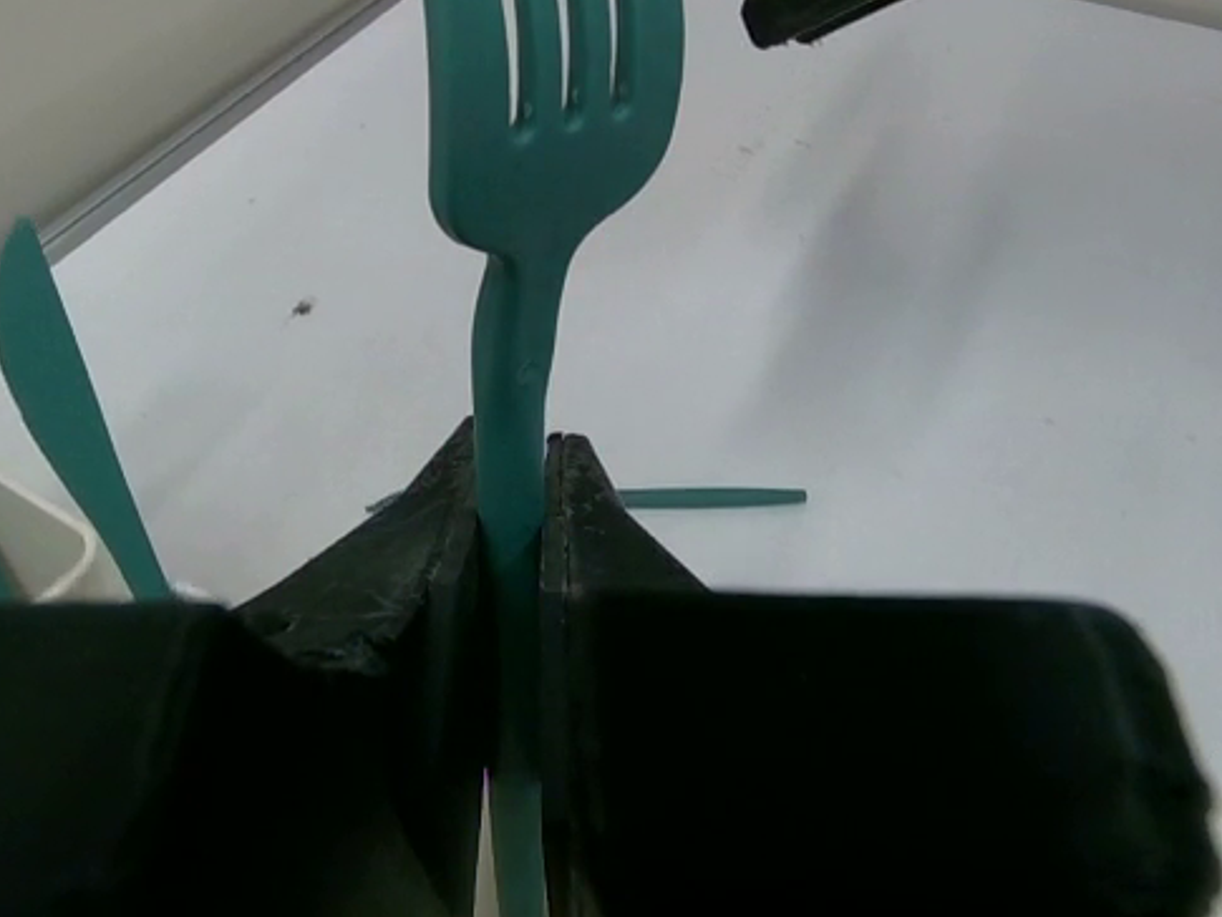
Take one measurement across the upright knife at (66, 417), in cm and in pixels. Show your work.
Real size ≈ 1.3 cm
Endpoints: (32, 431), (98, 406)
Apparent size = √((98 − 32)² + (431 − 406)²) = 71 px
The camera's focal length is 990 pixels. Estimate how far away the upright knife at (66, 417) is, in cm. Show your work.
Depth = focal length × real size / apparent size = 990 × 1.3 / 71 = 18.1 cm
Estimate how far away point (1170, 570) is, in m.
0.401
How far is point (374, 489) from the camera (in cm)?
42.7
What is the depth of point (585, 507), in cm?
10.9
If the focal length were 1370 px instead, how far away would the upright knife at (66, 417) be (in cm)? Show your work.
Depth = focal length × real size / apparent size = 1370 × 1.3 / 71 = 25.1 cm
